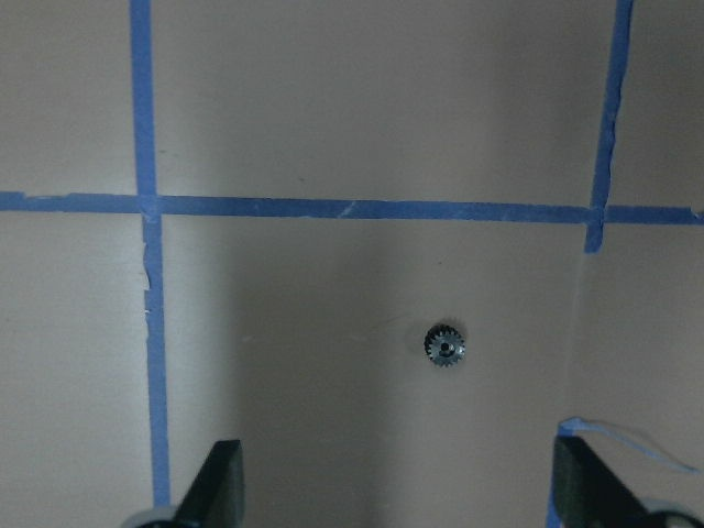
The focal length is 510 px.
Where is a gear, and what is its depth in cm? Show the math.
Position in the image: (443, 340)
Edges: (429, 330), (458, 360)
Span in the image = sqrt((458 - 429)^2 + (360 - 330)^2) = 42 px
True span ≈ 2.3 cm
Distance = focal length * true span / span in the image = 510 * 2.3 / 42 = 27.9 cm
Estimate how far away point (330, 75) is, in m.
0.260
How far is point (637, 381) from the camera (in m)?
0.306
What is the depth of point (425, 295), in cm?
28.7
